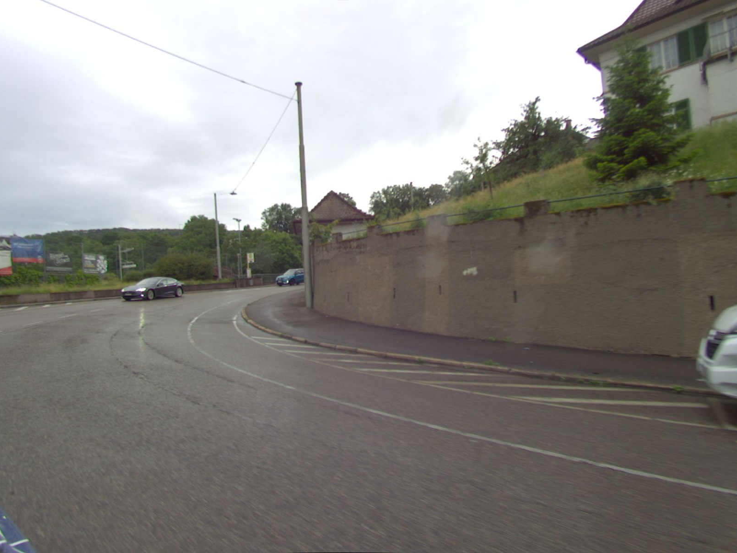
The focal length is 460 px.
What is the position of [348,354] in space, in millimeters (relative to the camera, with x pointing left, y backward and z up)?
(501, -11073, -1831)

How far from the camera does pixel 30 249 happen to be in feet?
127

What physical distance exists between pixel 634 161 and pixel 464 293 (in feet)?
21.1

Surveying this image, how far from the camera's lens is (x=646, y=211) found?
979 centimetres

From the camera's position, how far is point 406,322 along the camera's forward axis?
46.1ft

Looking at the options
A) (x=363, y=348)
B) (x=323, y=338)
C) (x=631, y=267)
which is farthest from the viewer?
(x=323, y=338)

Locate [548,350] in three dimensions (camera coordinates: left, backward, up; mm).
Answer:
(-4064, -10646, -1643)

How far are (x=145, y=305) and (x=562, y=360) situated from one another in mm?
26946

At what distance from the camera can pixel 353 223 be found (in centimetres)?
2428

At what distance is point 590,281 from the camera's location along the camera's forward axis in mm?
10405

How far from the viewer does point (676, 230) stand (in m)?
9.48

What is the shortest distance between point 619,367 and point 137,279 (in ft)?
148

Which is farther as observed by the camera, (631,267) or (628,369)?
(631,267)

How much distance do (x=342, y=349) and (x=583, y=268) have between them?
605 centimetres

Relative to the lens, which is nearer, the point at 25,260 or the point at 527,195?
the point at 527,195

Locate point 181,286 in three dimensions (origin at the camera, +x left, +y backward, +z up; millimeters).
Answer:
(17380, -41793, -932)

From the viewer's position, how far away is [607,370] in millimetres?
8695

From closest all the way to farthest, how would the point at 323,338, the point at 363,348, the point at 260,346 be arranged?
the point at 363,348
the point at 260,346
the point at 323,338

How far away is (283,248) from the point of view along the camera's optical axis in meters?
78.2

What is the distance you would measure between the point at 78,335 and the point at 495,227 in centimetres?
1397

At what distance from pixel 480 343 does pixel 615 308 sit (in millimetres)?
3243

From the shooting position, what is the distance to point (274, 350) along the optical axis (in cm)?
1276

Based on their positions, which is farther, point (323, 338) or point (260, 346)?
point (323, 338)
